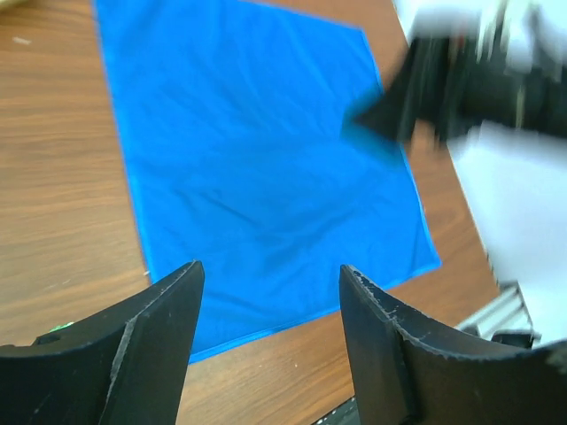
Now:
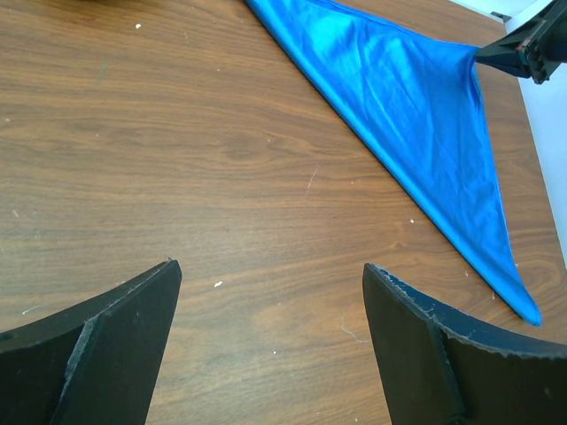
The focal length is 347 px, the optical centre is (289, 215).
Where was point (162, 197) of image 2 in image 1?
[80, 202]
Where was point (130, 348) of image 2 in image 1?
on the gripper
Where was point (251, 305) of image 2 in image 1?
hidden
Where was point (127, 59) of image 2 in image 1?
[17, 76]
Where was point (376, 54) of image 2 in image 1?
[270, 39]
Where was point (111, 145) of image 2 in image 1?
[17, 161]
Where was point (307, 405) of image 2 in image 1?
[250, 361]
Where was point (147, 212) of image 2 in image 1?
[67, 218]
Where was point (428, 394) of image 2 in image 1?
on the gripper
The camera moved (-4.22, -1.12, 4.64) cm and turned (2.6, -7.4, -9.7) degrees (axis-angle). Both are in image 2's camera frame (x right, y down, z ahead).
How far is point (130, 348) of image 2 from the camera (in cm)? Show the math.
In image 1: it moves with the camera, so can't triangulate
Depth ≈ 10.3 cm
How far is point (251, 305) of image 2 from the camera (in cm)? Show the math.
In image 1: hidden, so can't triangulate
Depth ≈ 33.9 cm
